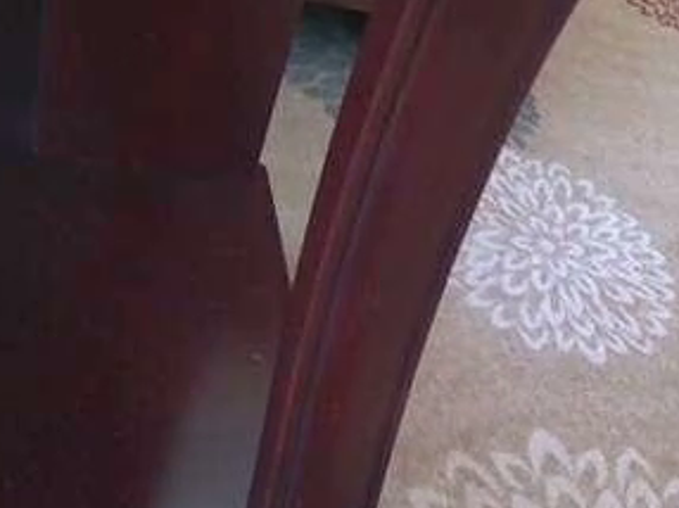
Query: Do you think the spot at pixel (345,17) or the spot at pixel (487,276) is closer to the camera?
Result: The spot at pixel (487,276) sits closer.
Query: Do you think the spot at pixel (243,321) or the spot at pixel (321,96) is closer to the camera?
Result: The spot at pixel (243,321) sits closer.
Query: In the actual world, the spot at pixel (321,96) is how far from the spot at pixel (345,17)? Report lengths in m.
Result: Just about 0.177 m.
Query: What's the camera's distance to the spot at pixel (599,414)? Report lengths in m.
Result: I'd estimate 0.858 m.
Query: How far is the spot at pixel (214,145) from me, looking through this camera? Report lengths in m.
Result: Approximately 0.842 m.
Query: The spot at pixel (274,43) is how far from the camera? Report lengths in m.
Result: Approximately 0.790 m.
